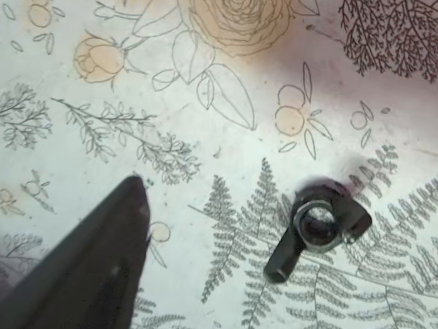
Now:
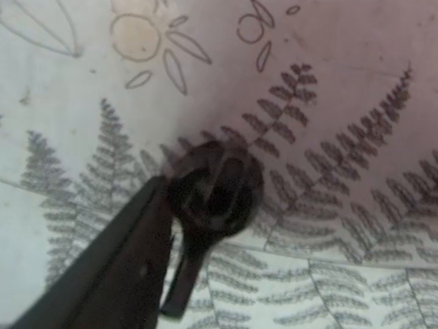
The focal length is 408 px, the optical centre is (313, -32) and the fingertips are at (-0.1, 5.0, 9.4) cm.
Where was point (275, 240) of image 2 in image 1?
[363, 268]
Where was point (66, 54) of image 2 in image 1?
[246, 128]
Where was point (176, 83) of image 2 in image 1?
[310, 151]
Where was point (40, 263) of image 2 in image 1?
[204, 270]
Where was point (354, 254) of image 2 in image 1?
[418, 285]
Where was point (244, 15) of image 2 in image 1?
[356, 111]
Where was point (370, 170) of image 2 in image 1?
[430, 222]
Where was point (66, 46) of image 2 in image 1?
[247, 123]
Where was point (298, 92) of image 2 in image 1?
[385, 163]
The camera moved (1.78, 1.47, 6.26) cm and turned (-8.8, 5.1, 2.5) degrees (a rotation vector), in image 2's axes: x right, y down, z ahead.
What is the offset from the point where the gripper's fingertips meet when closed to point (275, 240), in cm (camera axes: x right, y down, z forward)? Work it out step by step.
Same point in image 1: (363, 268)
Lens distortion: small, but non-square pixels can throw off triangulation
Depth by eye: about 10.1 cm
Right of the camera: about -1.0 cm
Down from the camera: about 6.3 cm
From the fingertips = (right, down, depth) - fingertips = (-1.0, 6.3, 10.1) - (-0.1, 5.0, 9.4) = (-0.9, 1.3, 0.7) cm
Would closing now pinch that exact spot? maybe
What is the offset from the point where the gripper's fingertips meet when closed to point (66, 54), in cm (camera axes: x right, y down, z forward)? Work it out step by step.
Same point in image 1: (246, 128)
Lens distortion: small
Corrected for the turn = (246, 128) rotated by (8.8, -5.1, -2.5) degrees = (218, 65)
Shift in x = 218 - 66 = 152 px
Pixels from centre = 218 - 313 = -95 px
Depth = (focal length * move right - pixels from centre * move ahead) / shift = (408 * 1.78 - (-95) * 6.26) / 152 = (726.24 - (-594.7)) / 152 = 1320.94 / 152 = 8.7 cm
Right of the camera = (x - centre x) * depth / focal length = (66 - 313) * 8.7 / 408 = -5.3 cm
Down from the camera = (y - centre y) * depth / focal length = (54 - (-32)) * 8.7 / 408 = 1.8 cm
From the fingertips = (right, down, depth) - fingertips = (-5.3, 1.8, 8.7) - (-0.1, 5.0, 9.4) = (-5.2, -3.2, -0.7) cm
Would closing now pinch that exact spot? no
